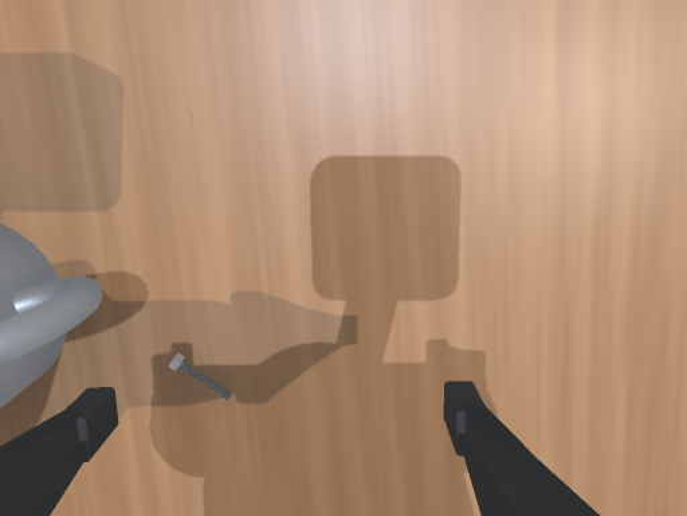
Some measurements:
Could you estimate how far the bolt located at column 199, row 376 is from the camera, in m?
0.222 meters
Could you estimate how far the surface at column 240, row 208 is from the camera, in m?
0.211 meters
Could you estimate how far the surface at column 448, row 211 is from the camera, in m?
0.209 meters
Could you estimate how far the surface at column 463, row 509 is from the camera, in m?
0.236 meters
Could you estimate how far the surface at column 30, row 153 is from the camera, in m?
0.209 meters
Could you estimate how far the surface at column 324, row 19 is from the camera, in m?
0.195 meters
